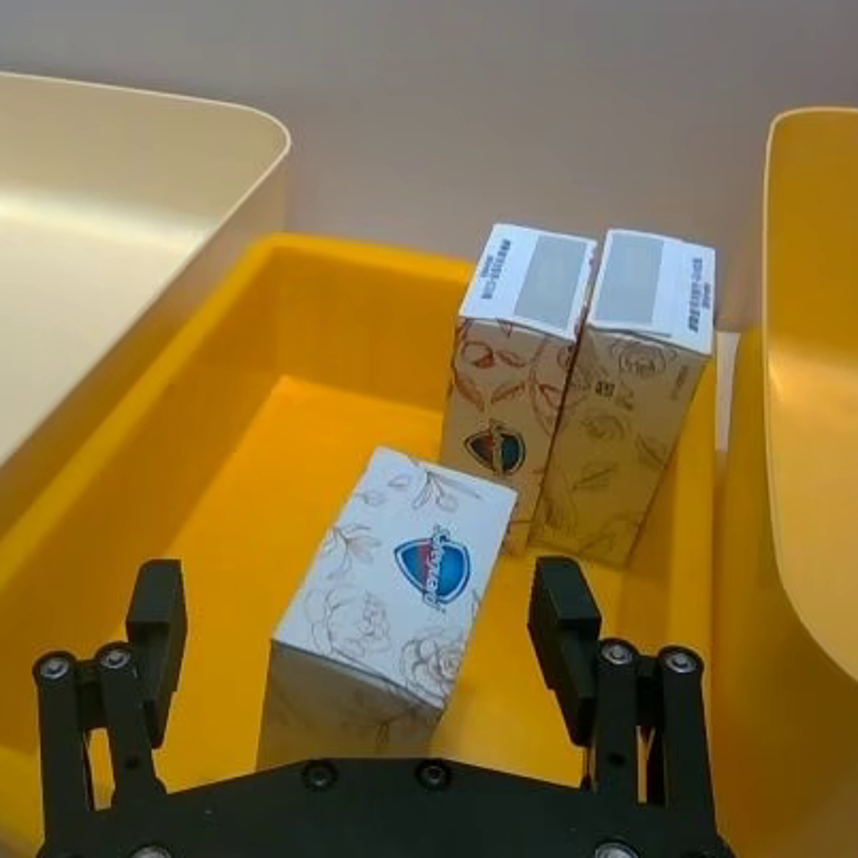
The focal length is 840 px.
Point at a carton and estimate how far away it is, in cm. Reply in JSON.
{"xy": [643, 353], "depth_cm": 24.0}
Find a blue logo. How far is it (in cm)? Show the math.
Position in the image: (436, 562)
Opposite edges: (419, 538), (458, 596)
Apparent size = √((458 − 419)² + (596 − 538)²) = 70 px
Real size ≈ 1.5 cm
Depth = focal length × real size / apparent size = 840 × 1.5 / 70 = 18.0 cm
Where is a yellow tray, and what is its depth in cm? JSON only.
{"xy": [227, 459], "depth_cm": 34.2}
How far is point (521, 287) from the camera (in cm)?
25.8
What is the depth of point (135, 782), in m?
0.13
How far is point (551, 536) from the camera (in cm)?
30.1
